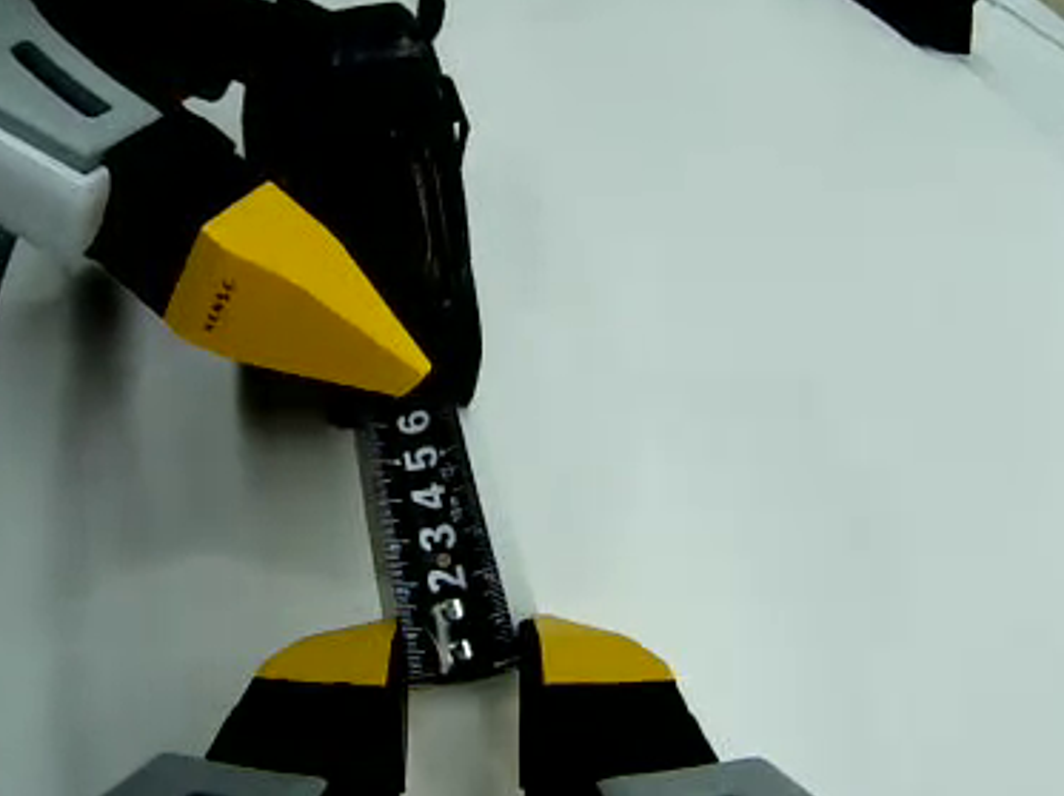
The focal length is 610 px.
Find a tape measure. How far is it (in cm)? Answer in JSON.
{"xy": [437, 560], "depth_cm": 12.8}
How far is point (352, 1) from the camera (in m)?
0.358
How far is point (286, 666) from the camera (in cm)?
7.8
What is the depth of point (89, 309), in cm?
20.1
